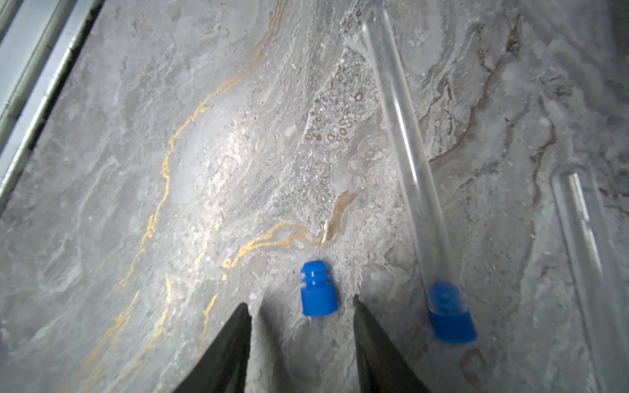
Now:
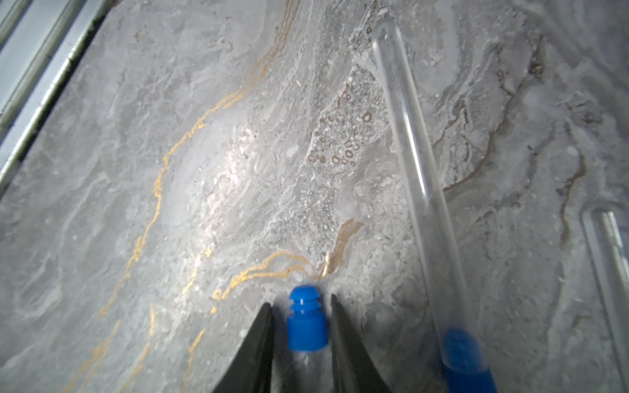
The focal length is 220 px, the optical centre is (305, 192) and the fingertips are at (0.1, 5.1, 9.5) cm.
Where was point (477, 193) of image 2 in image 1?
[460, 163]
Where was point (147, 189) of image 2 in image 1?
[155, 171]
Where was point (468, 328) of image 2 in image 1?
[451, 280]
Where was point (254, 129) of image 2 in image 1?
[253, 111]
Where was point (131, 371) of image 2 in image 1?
[153, 335]
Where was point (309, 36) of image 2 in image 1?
[301, 20]
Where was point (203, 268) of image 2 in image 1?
[213, 241]
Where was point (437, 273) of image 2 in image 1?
[424, 235]
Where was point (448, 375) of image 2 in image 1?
[434, 320]
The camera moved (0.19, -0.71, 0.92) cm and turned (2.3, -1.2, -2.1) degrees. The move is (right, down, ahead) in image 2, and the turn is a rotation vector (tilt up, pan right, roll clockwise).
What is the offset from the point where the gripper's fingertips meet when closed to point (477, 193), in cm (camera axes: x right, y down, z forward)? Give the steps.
Same point in image 1: (460, 163)
Lens distortion: small, but non-square pixels can throw off triangulation
Depth ≈ 10.3 cm
Right of the camera = (x − centre x) × depth ÷ focal length = (477 − 305) × 10.3 ÷ 220 = 8.1 cm
Down from the camera = (y − centre y) × depth ÷ focal length = (193 − 192) × 10.3 ÷ 220 = 0.0 cm
From the fingertips = (right, down, depth) − fingertips = (8.1, 0.0, 10.3) − (0.1, 5.1, 9.5) = (8.0, -5.1, 0.8) cm
Between the fingers? no
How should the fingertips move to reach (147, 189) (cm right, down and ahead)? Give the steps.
Same point in image 1: (155, 171)
Lens distortion: small
Corrected for the turn = (155, 171) rotated by (-2.3, 1.2, 2.1) degrees = (163, 175)
Parallax in x = 163 − 147 = 16 px
Pixels from centre = 163 − 305 = -142 px
Depth = (focal length × move right − pixels from centre × move ahead) ÷ parallax = (220 × 0.19 − (-142) × 0.92) ÷ 16 = (41.8 − (-130.64)) ÷ 16 = 172.44 ÷ 16 = 10.8 cm
Right of the camera = (x − centre x) × depth ÷ focal length = (147 − 305) × 10.8 ÷ 220 = -7.8 cm
Down from the camera = (y − centre y) × depth ÷ focal length = (189 − 192) × 10.8 ÷ 220 = -0.1 cm
From the fingertips = (right, down, depth) − fingertips = (-7.8, -0.1, 10.8) − (0.1, 5.1, 9.5) = (-7.9, -5.2, 1.3) cm
Between the fingers? no
